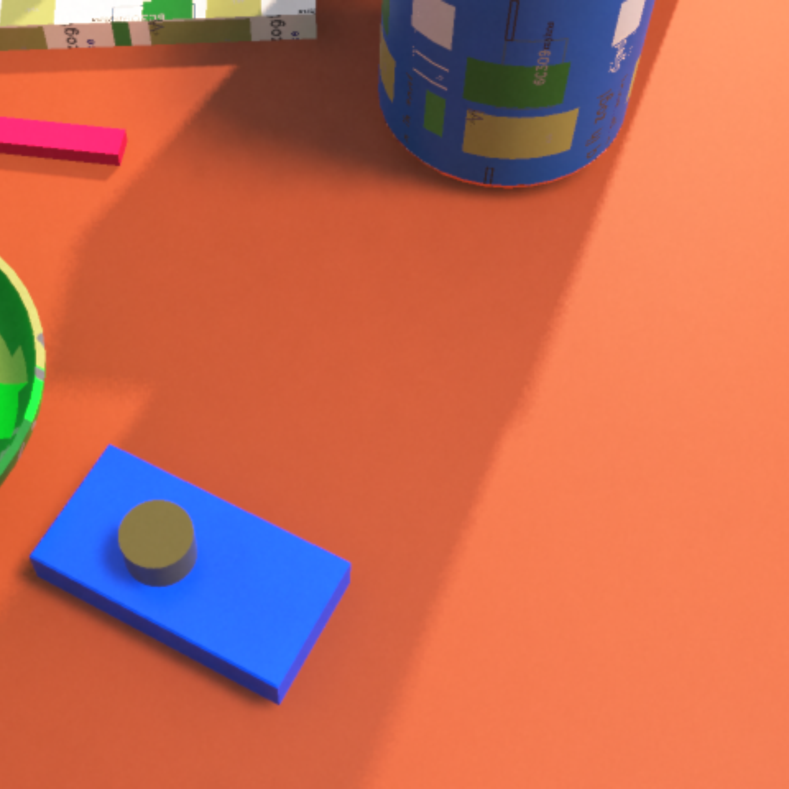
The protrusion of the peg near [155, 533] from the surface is 0.010 metres.
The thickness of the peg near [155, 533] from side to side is 0.016 metres.
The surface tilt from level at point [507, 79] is 90°.
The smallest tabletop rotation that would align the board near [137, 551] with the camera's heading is 67°.
